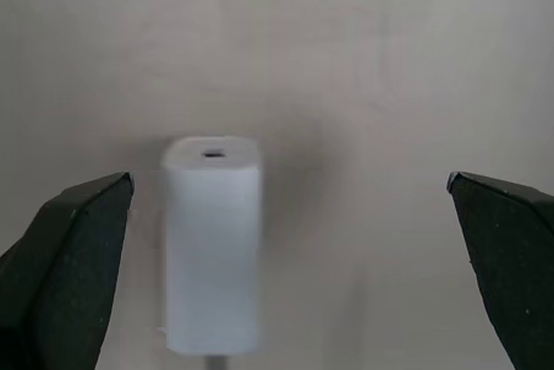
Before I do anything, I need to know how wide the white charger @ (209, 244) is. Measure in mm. Something like 22 mm.
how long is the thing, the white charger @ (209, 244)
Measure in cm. 5.6 cm.
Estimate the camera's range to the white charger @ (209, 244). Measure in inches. Roughly 4.3 in from the viewpoint.
